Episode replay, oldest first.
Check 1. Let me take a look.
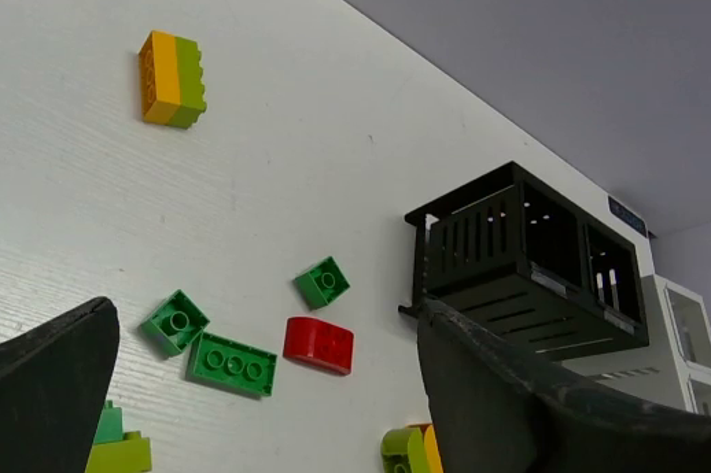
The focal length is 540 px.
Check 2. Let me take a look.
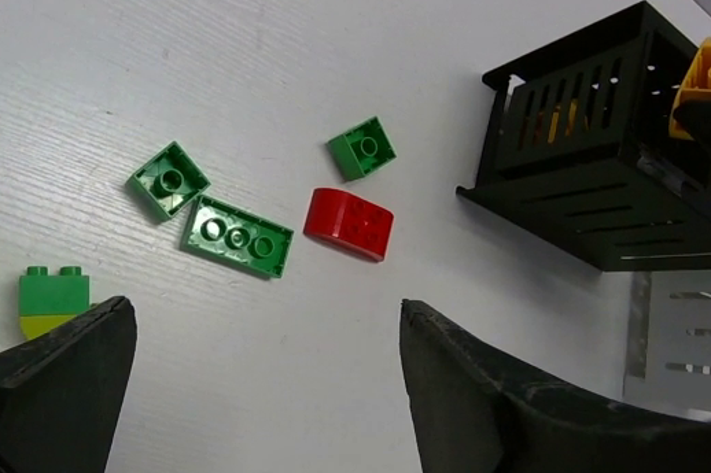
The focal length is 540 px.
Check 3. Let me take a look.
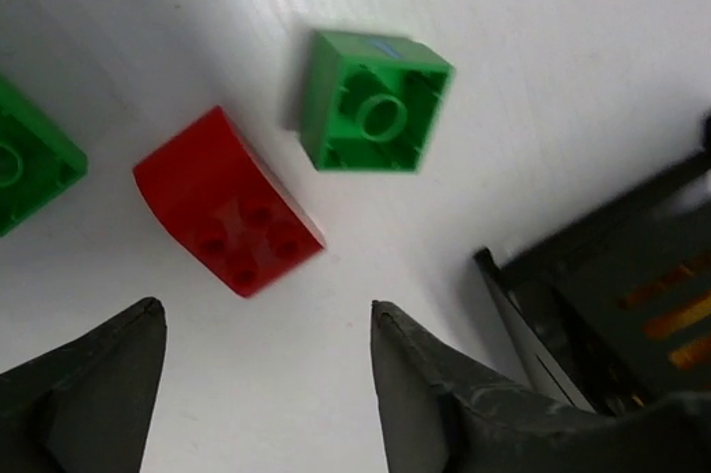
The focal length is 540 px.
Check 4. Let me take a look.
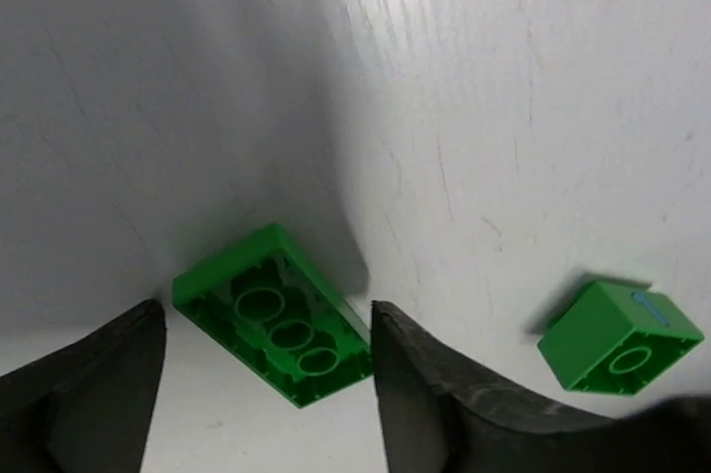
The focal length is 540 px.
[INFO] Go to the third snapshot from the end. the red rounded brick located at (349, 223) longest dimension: 5.8 cm.
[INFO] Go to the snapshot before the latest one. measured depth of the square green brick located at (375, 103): 14.4 cm.
